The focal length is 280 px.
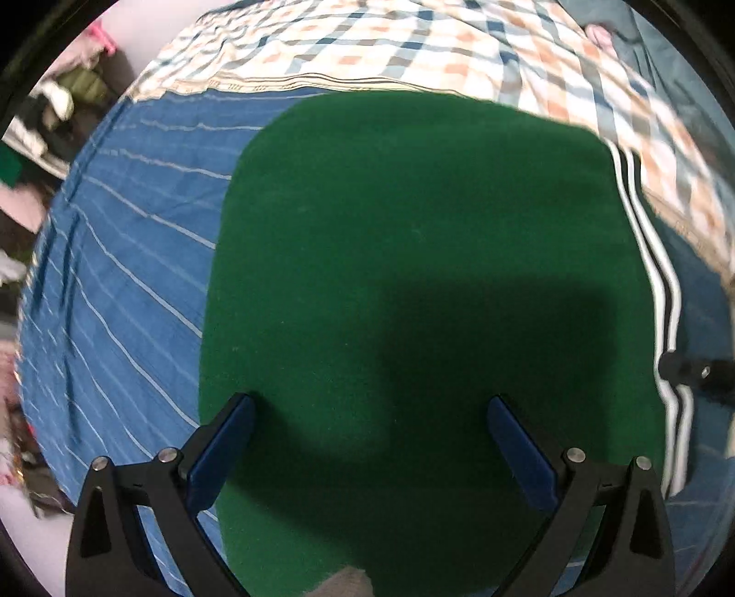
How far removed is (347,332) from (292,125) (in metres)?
0.117

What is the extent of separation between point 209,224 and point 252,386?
163mm

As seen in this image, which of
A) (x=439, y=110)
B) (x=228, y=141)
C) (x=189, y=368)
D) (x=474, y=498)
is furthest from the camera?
(x=228, y=141)

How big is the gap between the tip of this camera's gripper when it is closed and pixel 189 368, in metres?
0.146

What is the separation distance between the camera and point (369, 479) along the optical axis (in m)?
0.099

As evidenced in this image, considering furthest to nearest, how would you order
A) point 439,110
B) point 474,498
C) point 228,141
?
point 228,141 > point 439,110 > point 474,498

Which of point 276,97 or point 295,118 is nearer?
point 295,118

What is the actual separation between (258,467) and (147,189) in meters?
0.340

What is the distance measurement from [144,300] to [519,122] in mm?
315

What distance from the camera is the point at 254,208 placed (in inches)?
5.09

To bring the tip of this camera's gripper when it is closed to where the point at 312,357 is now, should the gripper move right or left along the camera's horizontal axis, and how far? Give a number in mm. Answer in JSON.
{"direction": "left", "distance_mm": 23}

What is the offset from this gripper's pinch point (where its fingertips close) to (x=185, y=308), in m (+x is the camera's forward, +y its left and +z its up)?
(0.060, 0.146, 0.036)

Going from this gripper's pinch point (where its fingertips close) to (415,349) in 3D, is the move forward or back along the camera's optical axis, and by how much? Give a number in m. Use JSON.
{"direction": "back", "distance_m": 0.024}

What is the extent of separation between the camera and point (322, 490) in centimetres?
10.0

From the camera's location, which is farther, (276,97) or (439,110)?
(276,97)

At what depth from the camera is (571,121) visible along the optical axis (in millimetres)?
190

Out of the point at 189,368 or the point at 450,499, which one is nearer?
the point at 450,499

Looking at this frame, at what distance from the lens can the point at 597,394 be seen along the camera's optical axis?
0.091 metres

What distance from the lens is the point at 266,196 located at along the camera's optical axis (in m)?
0.128

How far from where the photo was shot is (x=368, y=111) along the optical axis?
4.76 inches

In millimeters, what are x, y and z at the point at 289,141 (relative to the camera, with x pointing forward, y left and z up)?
(128, 43, 90)

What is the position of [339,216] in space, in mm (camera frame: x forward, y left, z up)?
(119, 13, 41)

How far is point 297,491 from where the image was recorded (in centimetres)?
10.1

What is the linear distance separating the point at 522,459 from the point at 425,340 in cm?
5.8

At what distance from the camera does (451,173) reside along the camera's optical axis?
0.112m

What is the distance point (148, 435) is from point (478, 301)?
0.274m

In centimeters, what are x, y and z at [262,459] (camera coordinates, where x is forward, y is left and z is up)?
(10.6, 4.7, -6.6)
